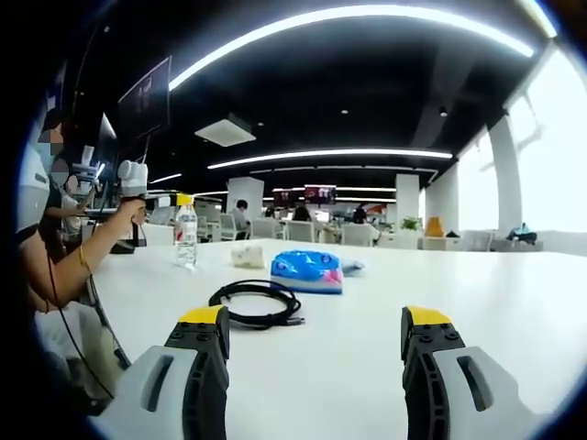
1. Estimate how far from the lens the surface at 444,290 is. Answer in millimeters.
321 mm
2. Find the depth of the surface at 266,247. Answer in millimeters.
936 mm
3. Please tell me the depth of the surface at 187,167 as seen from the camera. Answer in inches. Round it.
187 in
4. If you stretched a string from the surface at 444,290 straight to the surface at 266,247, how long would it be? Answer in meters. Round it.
0.79 m
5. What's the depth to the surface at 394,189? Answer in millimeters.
4906 mm
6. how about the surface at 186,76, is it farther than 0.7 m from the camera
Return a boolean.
True
